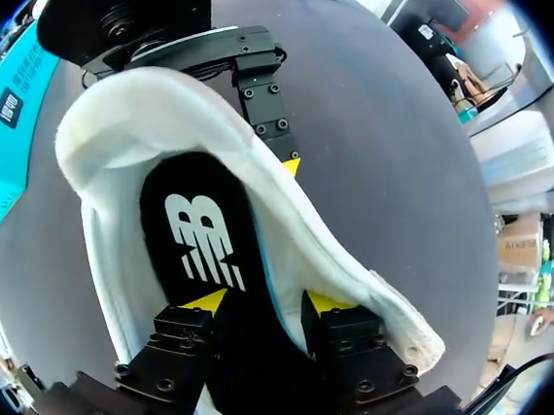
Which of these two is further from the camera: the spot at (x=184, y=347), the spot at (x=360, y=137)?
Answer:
spot at (x=360, y=137)
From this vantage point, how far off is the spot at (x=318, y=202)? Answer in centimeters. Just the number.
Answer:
15.4
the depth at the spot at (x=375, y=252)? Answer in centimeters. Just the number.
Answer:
15.5
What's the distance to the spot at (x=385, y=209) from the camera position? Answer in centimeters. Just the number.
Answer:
16.3
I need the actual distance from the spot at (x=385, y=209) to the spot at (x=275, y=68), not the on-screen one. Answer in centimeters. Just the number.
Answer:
14.1
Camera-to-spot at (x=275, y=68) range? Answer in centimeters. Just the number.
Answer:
8.6
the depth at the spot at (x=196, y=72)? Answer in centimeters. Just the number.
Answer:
7.8
